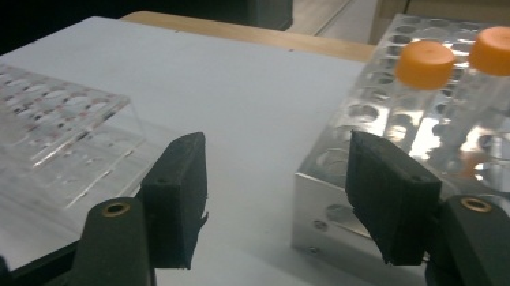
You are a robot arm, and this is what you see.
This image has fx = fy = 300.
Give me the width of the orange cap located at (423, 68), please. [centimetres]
Something like 2.0 centimetres.
